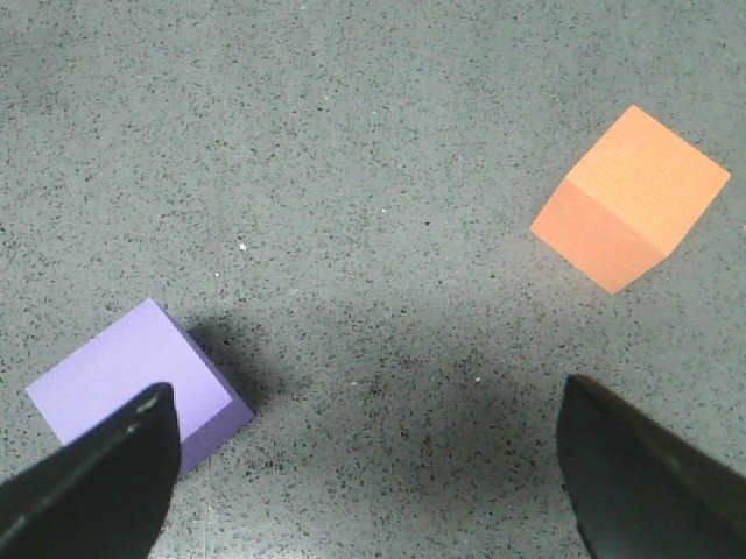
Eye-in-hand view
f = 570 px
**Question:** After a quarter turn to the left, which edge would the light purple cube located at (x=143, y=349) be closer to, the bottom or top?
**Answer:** Bottom.

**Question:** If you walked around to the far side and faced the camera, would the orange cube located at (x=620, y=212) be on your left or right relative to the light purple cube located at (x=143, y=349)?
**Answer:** Left.

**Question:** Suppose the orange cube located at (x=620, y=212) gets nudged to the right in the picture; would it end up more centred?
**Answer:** No.

